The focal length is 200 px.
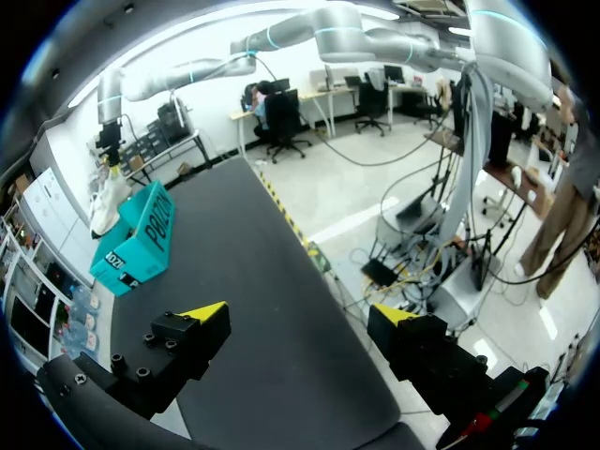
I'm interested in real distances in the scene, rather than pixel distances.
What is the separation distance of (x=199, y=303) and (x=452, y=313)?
1012 mm

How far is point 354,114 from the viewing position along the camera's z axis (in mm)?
3464

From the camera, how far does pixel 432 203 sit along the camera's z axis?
1053 mm

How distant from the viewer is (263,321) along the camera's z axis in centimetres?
35.8

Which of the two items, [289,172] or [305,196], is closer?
[305,196]

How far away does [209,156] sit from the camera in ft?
9.435

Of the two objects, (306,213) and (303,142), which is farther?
(303,142)

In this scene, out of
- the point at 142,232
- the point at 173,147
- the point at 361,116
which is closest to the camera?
the point at 142,232

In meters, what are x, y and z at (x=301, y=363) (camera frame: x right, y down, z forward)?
(0.002, 0.231, 0.288)

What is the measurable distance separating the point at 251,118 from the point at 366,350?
11.072 feet

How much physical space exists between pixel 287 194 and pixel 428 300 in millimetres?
1594

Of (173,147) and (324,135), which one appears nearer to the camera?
(173,147)

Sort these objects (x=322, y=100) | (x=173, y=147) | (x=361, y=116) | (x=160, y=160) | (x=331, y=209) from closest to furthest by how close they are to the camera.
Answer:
1. (x=331, y=209)
2. (x=173, y=147)
3. (x=160, y=160)
4. (x=322, y=100)
5. (x=361, y=116)

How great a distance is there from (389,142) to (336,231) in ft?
6.573

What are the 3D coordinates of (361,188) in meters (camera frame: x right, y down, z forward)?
(0.605, -0.408, 1.873)

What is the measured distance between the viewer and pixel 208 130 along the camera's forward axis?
2618 mm

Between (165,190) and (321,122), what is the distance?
3.381m

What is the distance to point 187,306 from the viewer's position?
15.99 inches

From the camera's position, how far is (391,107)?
2.953 m

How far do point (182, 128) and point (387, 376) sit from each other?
3256mm

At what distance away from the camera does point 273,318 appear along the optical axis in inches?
14.15

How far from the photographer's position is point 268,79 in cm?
247.1

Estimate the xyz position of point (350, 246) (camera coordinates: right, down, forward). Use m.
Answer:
(0.360, 0.116, 1.401)
